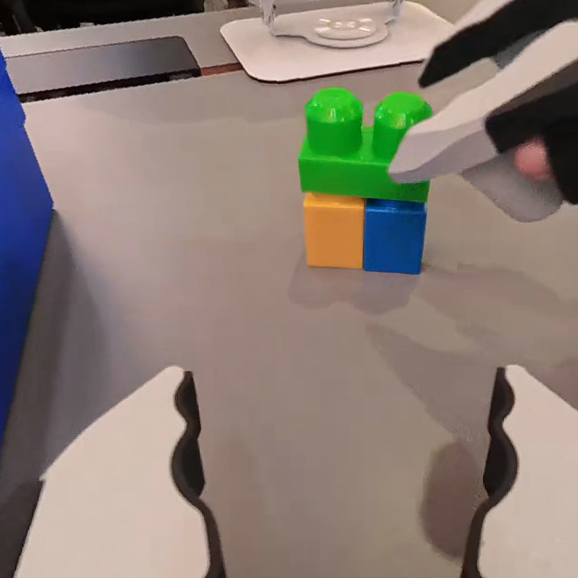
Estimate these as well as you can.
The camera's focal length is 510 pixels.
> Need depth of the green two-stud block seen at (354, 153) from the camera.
It's about 26.1 centimetres away.
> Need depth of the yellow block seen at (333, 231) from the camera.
It's about 28.2 centimetres away.
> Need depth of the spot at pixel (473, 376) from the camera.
It's about 22.8 centimetres away.
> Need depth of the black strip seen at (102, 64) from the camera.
It's about 56.2 centimetres away.
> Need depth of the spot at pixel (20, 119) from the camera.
It's about 33.3 centimetres away.
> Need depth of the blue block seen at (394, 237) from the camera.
It's about 27.6 centimetres away.
